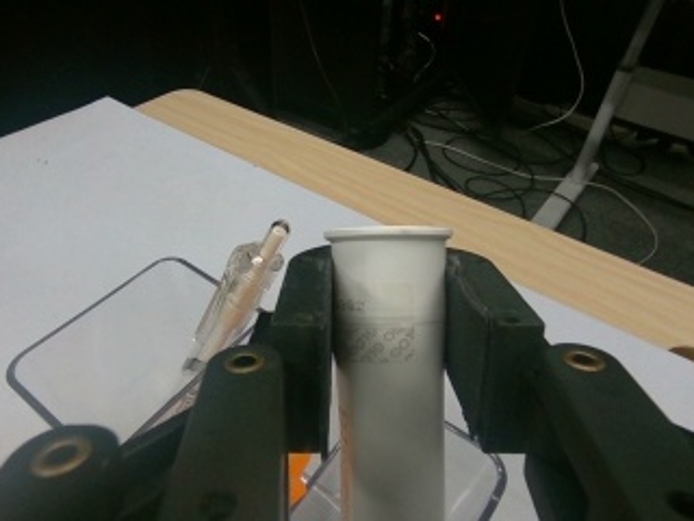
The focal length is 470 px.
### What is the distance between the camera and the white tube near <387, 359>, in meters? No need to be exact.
That's 0.09 m.

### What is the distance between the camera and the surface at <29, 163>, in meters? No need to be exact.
That's 0.38 m.

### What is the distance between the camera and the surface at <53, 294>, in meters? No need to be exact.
That's 0.28 m.

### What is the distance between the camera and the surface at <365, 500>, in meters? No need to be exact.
That's 0.09 m.

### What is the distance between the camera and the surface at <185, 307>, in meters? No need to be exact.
That's 0.17 m.

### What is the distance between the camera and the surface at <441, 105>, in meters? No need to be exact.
That's 1.86 m.

